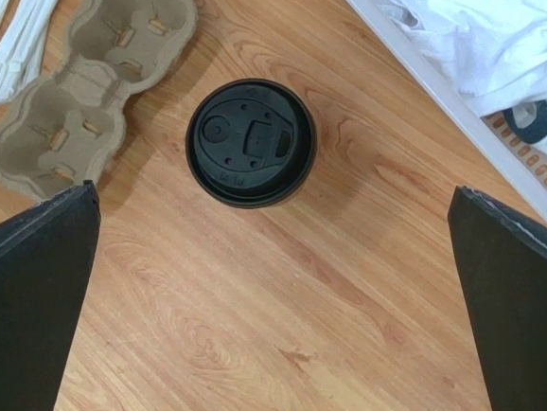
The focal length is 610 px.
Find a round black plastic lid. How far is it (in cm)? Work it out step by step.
Position in the image: (250, 136)
Edges: (186, 143), (314, 143)
Apparent size = 314 - 186 = 128 px
True size ~ 8.4 cm
Distance = focal length * true size / apparent size = 610 * 8.4 / 128 = 40.0 cm
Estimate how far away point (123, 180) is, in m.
0.514
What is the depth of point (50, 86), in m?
0.506
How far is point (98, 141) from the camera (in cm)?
52.6
